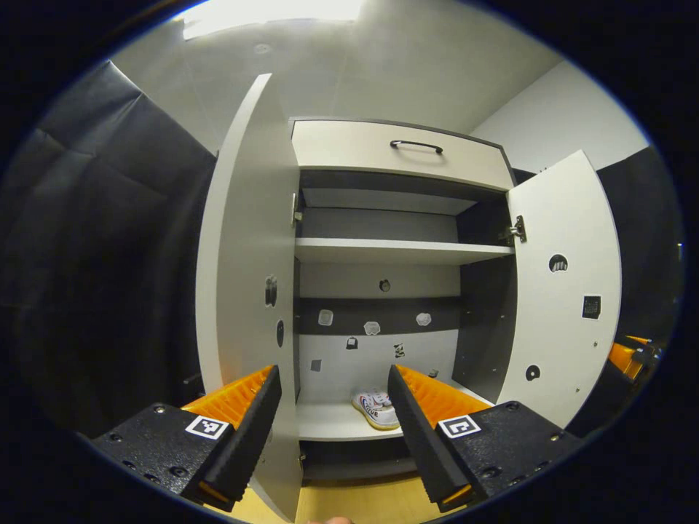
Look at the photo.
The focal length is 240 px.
Q1. Taking 30 centimetres as the threshold, is pixel (349, 321) beyond it from the camera?
A1. Yep.

Q2. Taking 30 centimetres as the threshold, is pixel (179, 216) beyond it from the camera?
A2. Yep.

Q3. Taking 28 centimetres as the threshold, is pixel (484, 287) beyond it from the camera?
A3. Yep.

